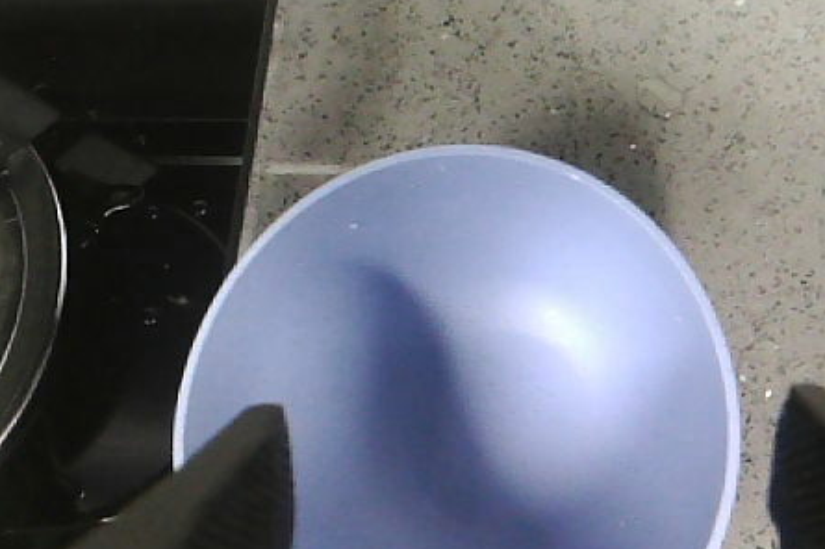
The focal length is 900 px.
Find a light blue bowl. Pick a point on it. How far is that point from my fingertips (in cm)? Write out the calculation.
Where the fingertips would meet: pixel (542, 461), depth ≈ 11.7 cm
Light blue bowl: pixel (486, 345), depth ≈ 30.3 cm
Forward = object depth − fingertip depth = 30.3 − 11.7 = 18.6 cm
Right of the fingertips ≈ -1.8 cm
Down from the fingertips ≈ 1.2 cm
Total distance = √(forward² + right² + down²) = √(18.6² + (-1.8)² + 1.2²) = 18.7 cm
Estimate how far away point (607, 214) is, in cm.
24.8
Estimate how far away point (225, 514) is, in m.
0.094
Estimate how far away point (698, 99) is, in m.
0.325
